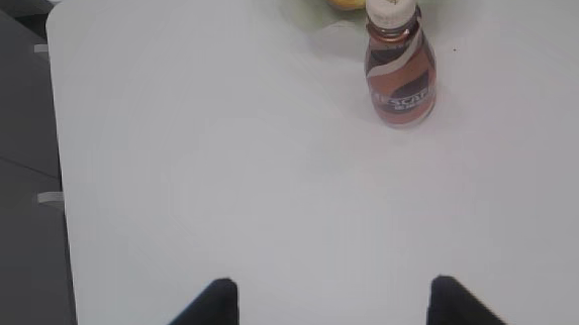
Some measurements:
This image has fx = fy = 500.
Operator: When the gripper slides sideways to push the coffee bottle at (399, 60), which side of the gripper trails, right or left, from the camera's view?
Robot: Left.
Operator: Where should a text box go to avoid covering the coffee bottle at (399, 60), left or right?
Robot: Left.
